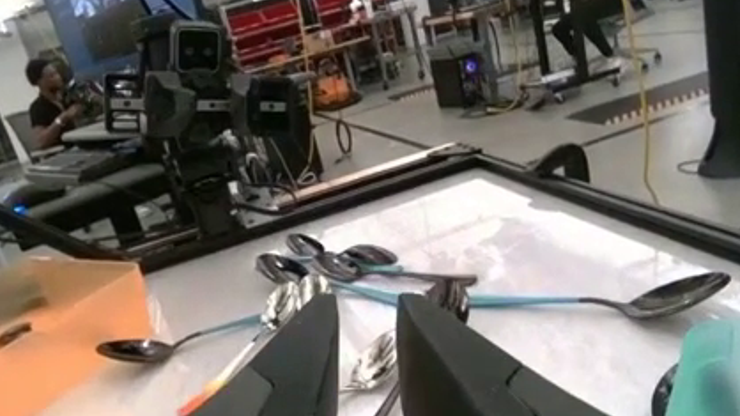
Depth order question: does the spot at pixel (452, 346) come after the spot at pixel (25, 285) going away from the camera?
Nope.
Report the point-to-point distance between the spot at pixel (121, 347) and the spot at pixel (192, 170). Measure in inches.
Approx. 10.8 in.
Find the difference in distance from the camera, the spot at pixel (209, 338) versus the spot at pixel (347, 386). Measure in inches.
Approx. 4.8 in.
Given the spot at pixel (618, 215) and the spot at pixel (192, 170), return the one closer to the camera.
The spot at pixel (618, 215).
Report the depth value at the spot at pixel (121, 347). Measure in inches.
Approx. 19.3 in.
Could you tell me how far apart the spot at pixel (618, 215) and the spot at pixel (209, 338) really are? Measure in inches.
Approx. 16.0 in.
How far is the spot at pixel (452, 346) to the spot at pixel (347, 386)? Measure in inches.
Approx. 13.4 in.
